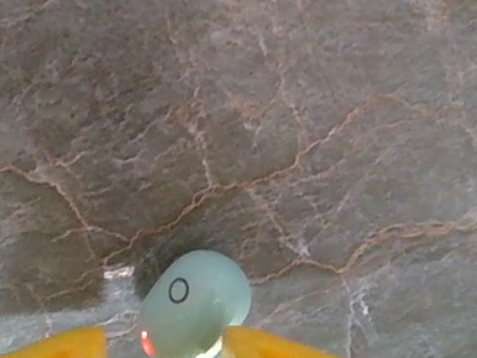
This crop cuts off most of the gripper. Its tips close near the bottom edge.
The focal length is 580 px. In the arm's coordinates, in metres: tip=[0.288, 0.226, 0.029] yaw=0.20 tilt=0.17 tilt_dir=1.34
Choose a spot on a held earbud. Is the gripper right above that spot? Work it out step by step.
Held earbud: at (195, 311)
Spot straight below the gripper: (166, 350)
Offset right in the image: about 0.005 m
Offset up in the image: about 0.007 m
Image right, in the arm's axes = (cos(yaw), sin(yaw)) = (cos(0.20), sin(0.20)) = (0.980, 0.199)
Image up, in the arm's axes = (-sin(yaw), cos(yaw)) = (-0.199, 0.980)
Move = offset right * image right + offset up * image up = 0.005 * (0.980, 0.199) + 0.007 * (-0.199, 0.980) = (0.004, 0.008) m
Target = tip + move = (0.288, 0.226) + (0.004, 0.008) = (0.292, 0.234) m
Distance to move = sqrt(0.004^2 + 0.008^2) = 0.009 m
Lined up (within 0.02 m)? 0.009 < 0.02, so yes
